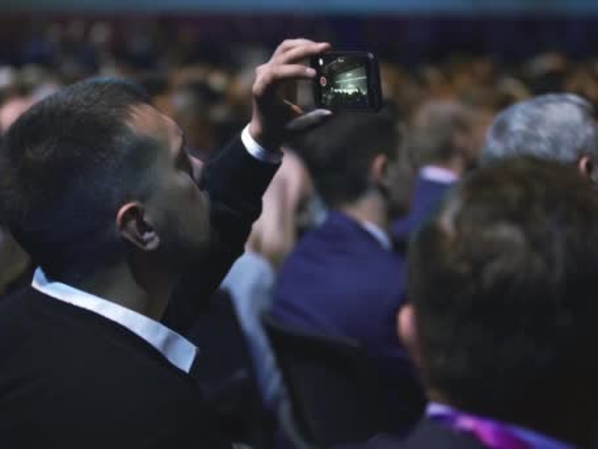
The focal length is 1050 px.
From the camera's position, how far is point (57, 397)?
1.51 m

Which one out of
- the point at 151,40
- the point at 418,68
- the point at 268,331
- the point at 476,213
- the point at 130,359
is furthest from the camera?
the point at 151,40

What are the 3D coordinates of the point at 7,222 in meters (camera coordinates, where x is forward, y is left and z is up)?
(1.75, 0.49, 0.00)

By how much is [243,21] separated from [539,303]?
51.5 feet

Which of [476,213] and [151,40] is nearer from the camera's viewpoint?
[476,213]

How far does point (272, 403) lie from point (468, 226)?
2.50 m

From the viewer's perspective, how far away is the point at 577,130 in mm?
2712

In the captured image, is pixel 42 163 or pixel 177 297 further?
pixel 177 297

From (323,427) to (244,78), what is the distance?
458 cm

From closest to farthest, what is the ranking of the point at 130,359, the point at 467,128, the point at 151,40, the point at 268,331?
the point at 130,359
the point at 268,331
the point at 467,128
the point at 151,40

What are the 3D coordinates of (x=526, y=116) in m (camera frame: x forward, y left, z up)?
(2.80, -0.60, 0.29)

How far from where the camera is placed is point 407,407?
2987mm

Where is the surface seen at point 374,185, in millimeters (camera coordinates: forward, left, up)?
(3354, -240, 123)

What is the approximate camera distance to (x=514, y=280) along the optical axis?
3.56ft

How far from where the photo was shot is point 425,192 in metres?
4.37

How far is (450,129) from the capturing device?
14.9 feet

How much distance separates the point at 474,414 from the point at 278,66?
0.88 meters

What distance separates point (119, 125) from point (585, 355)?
880 millimetres

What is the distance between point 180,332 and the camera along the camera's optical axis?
2044 mm

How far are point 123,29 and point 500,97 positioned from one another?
1263 centimetres

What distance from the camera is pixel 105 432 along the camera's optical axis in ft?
4.84

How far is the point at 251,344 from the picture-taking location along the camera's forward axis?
3.58 metres

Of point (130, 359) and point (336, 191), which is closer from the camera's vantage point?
point (130, 359)
